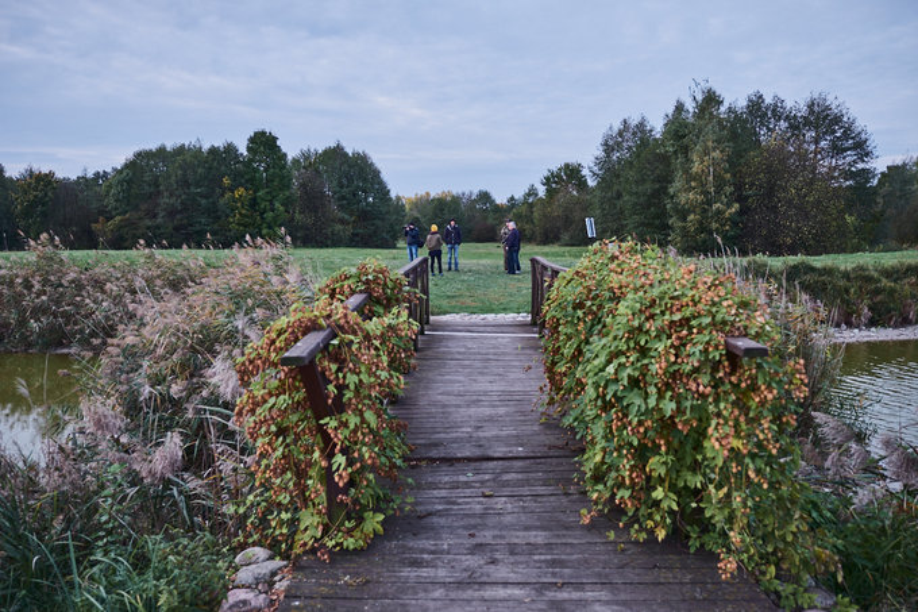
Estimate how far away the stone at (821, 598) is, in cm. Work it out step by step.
Edges: (804, 610), (831, 610)
Actual size ≈ 13.0 cm
Size in the image = 831 - 804 = 27 px
Focal length ≈ 560 px
Depth = focal length * actual size / size in the image = 560 * 13.0 / 27 = 269.6 cm
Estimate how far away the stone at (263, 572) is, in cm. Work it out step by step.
Edges: (234, 578), (287, 565)
Actual size ≈ 29.0 cm
Size in the image = sqrt((287 - 234)^2 + (578 - 565)^2) = 55 px
Depth = focal length * actual size / size in the image = 560 * 29.0 / 55 = 295.3 cm
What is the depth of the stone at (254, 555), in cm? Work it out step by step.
Edges: (234, 561), (274, 552)
Actual size ≈ 23.2 cm
Size in the image = sqrt((274 - 234)^2 + (561 - 552)^2) = 41 px
Depth = focal length * actual size / size in the image = 560 * 23.2 / 41 = 316.9 cm
